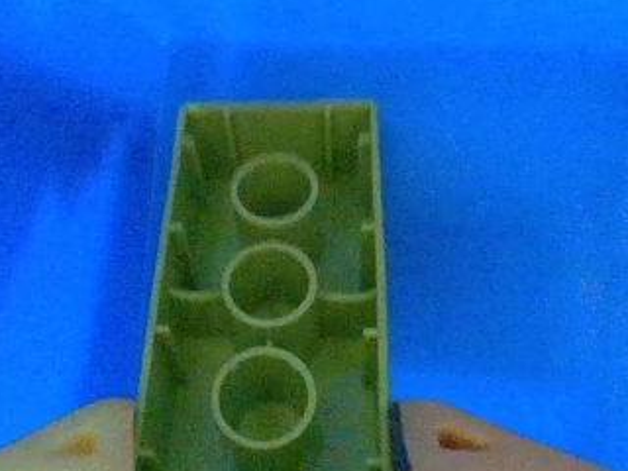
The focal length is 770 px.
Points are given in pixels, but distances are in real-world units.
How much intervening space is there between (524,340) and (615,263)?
19 mm

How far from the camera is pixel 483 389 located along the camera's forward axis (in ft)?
0.434

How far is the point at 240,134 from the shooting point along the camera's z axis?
0.380ft

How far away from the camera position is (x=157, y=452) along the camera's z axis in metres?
0.081

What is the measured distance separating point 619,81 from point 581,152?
0.013 metres

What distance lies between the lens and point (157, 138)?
5.32 inches

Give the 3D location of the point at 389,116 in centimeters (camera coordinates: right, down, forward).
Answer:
(1.3, -2.1, 13.3)

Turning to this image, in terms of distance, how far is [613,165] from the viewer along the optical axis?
0.423 ft

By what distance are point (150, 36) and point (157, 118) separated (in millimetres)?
15

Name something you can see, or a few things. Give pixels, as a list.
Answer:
- lime-green brick [267,314]

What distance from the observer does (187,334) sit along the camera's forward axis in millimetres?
107

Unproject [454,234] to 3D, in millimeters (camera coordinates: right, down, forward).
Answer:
(23, 0, 133)

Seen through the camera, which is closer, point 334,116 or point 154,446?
point 154,446

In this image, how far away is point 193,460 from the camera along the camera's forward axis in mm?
101

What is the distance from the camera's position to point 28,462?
0.249ft

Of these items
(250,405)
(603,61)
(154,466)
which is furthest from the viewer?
(603,61)

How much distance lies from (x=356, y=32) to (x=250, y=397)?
65 mm

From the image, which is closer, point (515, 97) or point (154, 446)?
point (154, 446)
